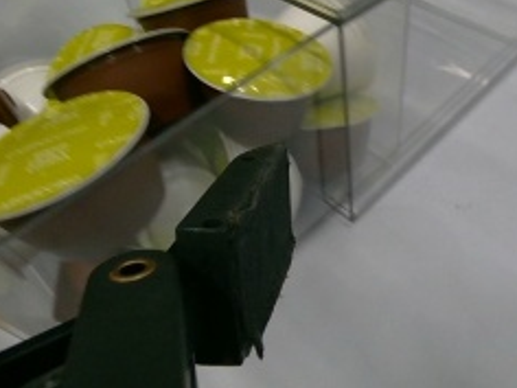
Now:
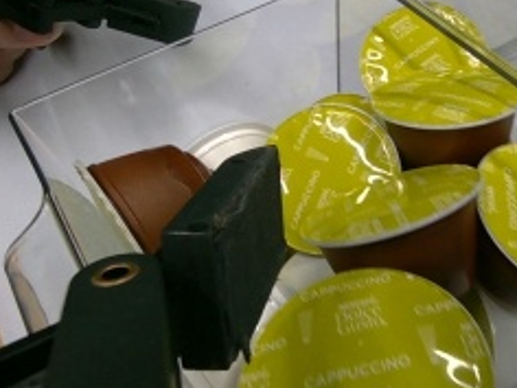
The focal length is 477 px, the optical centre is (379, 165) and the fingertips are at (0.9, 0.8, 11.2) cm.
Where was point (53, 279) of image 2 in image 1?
out of view
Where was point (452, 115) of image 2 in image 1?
[181, 2]
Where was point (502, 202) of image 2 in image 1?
[206, 49]
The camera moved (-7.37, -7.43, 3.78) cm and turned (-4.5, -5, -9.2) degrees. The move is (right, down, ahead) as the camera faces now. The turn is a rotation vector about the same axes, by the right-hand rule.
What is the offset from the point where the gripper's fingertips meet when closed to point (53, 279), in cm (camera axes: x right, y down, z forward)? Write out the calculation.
Match in image 1: out of view, so can't triangulate
Depth by eye: about 11.4 cm
Right of the camera = (x - centre x) * depth / focal length = (53 - 379) * 11.4 / 477 = -7.8 cm
Down from the camera = (y - centre y) * depth / focal length = (279 - 165) * 11.4 / 477 = 2.7 cm
From the fingertips = (right, down, depth) - fingertips = (-7.8, 2.7, 11.4) - (0.9, 0.8, 11.2) = (-8.7, 1.9, 0.2) cm
Between the fingers? no
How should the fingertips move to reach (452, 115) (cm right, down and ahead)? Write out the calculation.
Match in image 1: (181, 2)
Lens distortion: small
With the camera's turn undone = (181, 2) rotated by (4.5, 5, 9.2) degrees = (254, -62)
Disparity in x = 254 - 452 = -198 px
Pixels from centre = 254 - 379 = -125 px
Depth = (focal length * move right - pixels from centre * move ahead) / disparity = (477 * (-7.37) - (-125) * 3.78) / (-198) = (-3515.49 - (-472.5)) / (-198) = -3042.99 / (-198) = 15.4 cm
Right of the camera = (x - centre x) * depth / focal length = (452 - 379) * 15.4 / 477 = 2.4 cm
Down from the camera = (y - centre y) * depth / focal length = (115 - 165) * 15.4 / 477 = -1.6 cm
From the fingertips = (right, down, depth) - fingertips = (2.4, -1.6, 15.4) - (0.9, 0.8, 11.2) = (1.5, -2.4, 4.2) cm
Between the fingers? no
